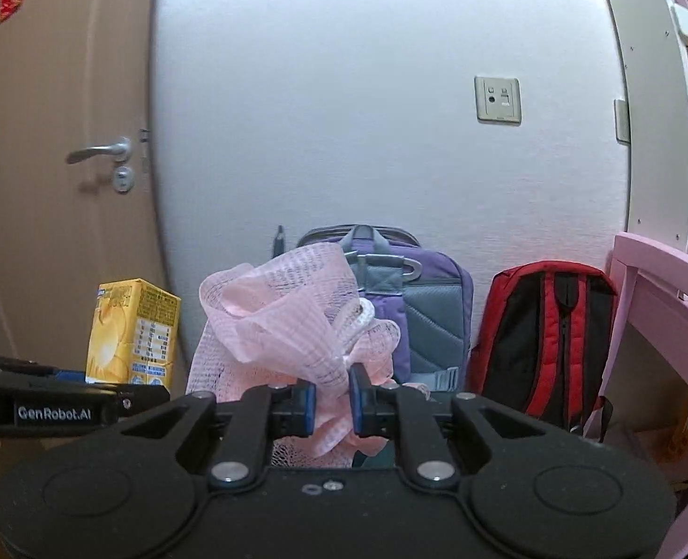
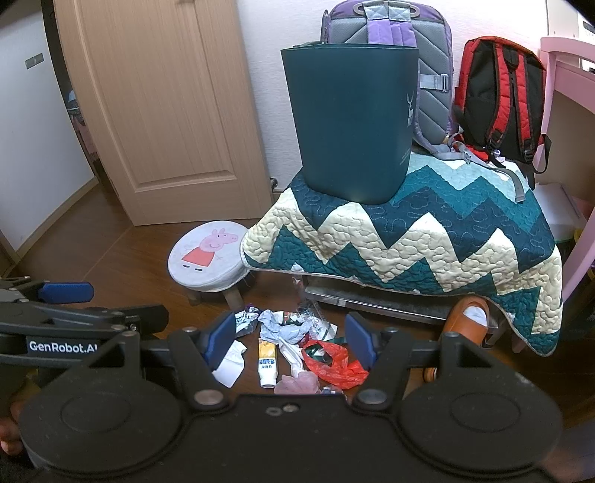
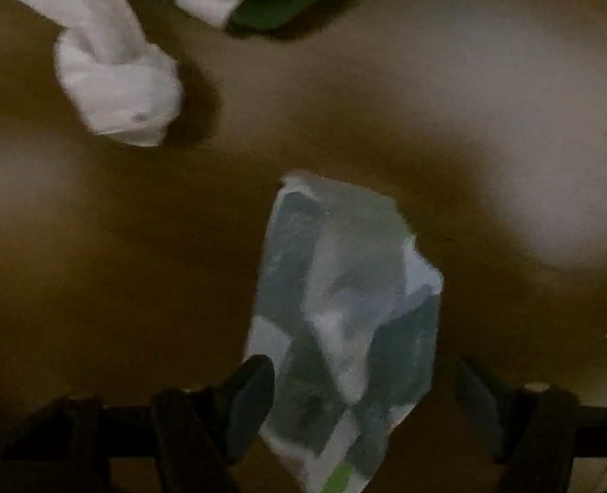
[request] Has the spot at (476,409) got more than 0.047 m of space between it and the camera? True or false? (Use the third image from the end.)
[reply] true
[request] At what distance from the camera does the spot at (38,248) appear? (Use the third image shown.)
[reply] Roughly 0.227 m from the viewpoint.
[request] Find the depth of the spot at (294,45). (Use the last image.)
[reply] 0.182 m, roughly.
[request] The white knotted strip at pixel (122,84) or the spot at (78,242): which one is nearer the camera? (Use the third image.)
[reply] The closer one is the white knotted strip at pixel (122,84).
